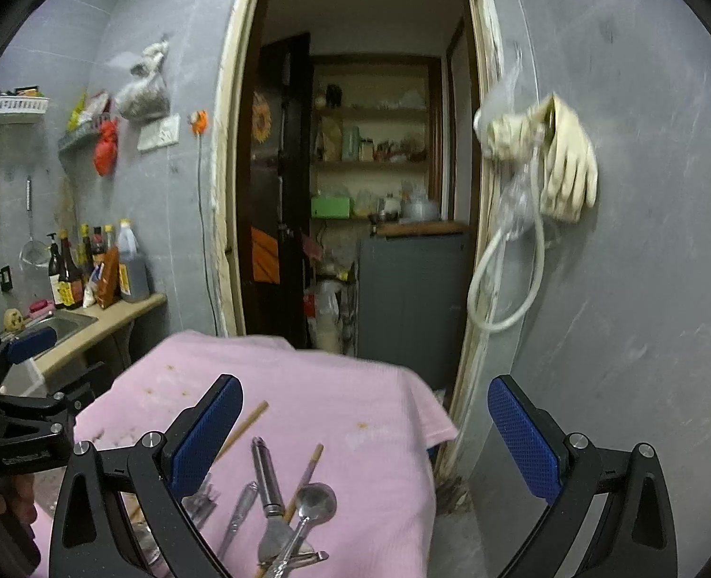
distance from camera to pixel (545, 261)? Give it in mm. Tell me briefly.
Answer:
In this image, the depth of pixel (545, 261) is roughly 575 mm.
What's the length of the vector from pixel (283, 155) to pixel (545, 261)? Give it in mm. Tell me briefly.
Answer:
distance from pixel (283, 155) to pixel (545, 261) is roughly 1325 mm
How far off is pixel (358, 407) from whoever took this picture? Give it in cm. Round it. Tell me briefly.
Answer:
In camera coordinates, pixel (358, 407) has a depth of 37 cm.
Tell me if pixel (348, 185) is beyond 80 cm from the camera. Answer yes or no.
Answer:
Yes
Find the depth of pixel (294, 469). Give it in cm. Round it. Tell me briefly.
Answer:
In this image, the depth of pixel (294, 469) is roughly 27 cm.
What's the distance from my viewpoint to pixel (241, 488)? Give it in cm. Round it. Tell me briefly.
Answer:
The range from the camera to pixel (241, 488) is 23 cm.
